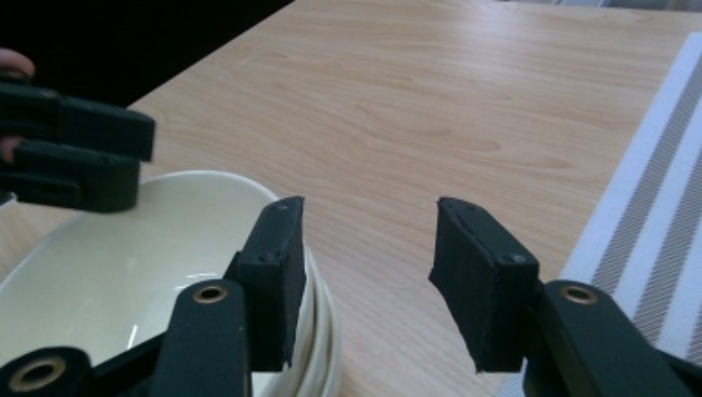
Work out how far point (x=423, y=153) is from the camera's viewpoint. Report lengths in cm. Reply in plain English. From where the picture was taken, point (x=423, y=153) is about 31.6 cm away.
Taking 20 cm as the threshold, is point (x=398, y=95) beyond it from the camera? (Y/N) Y.
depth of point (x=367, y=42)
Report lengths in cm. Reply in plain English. The estimated depth of point (x=367, y=42) from the camera is 47.1 cm.
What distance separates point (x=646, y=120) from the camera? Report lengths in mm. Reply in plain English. The camera is separated from point (x=646, y=120) by 294 mm.
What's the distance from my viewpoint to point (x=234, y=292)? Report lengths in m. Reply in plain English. The depth of point (x=234, y=292) is 0.065 m.
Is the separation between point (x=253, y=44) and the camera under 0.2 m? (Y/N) N.
